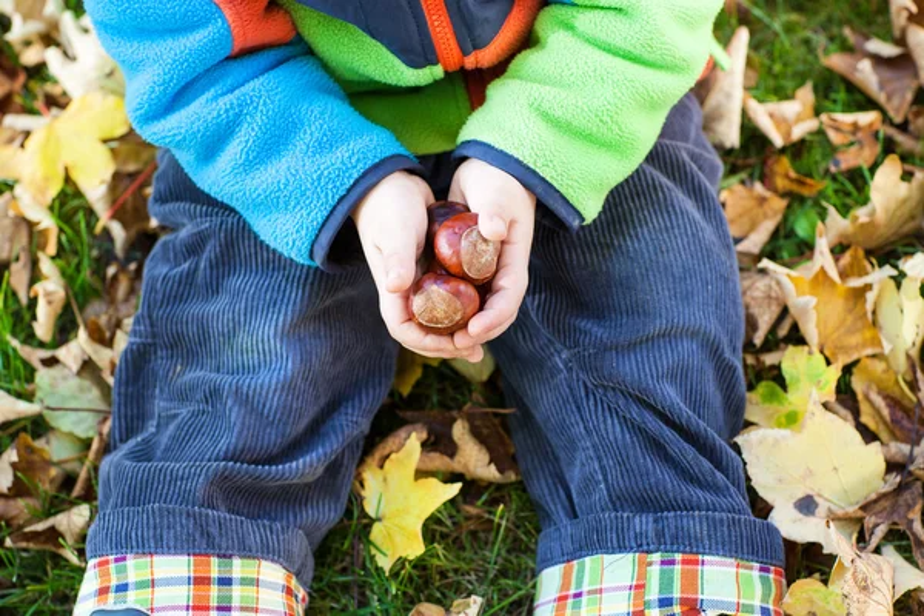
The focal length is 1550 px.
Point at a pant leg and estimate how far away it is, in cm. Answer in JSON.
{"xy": [635, 370], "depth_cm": 82.1}
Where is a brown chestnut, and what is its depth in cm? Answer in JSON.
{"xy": [465, 250], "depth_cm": 73.9}
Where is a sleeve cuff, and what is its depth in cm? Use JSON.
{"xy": [524, 179], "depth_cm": 78.3}
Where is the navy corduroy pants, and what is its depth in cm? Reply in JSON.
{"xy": [328, 356], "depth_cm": 84.3}
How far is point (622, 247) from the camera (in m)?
0.848
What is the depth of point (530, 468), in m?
0.879
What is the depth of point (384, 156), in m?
0.793
